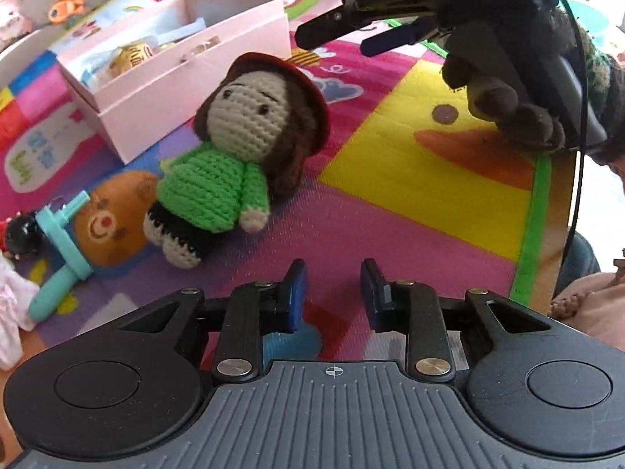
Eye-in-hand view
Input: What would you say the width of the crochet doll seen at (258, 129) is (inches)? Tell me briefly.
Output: Roughly 2.4 inches.
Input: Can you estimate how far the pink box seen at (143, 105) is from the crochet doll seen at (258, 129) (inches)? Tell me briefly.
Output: About 4.8 inches apart.
